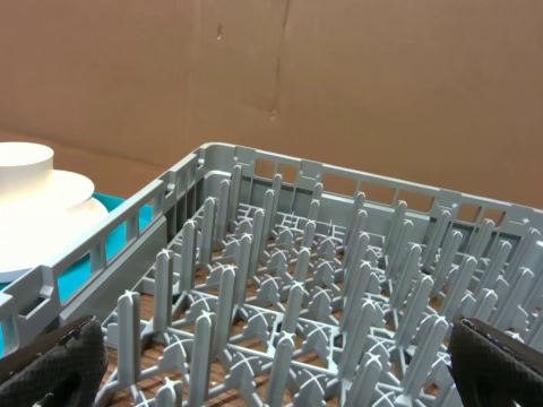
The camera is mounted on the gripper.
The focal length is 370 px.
Relative to the photo, should the cup be pushed down or up so it arrives at the round white plate @ (17, 254)?
Options: down | up
down
Hey, how would you shift the white bowl @ (40, 214) so it ends up where the round white plate @ (17, 254) is? Use the camera's left/right, up/down and forward/back.
Options: left by 0.3 cm / up by 3.8 cm / back by 2.9 cm | left by 0.3 cm / down by 3.8 cm / back by 2.9 cm
left by 0.3 cm / down by 3.8 cm / back by 2.9 cm
To back the gripper away from the cup along the image's horizontal axis, should it move left or right?
Options: right | left
right
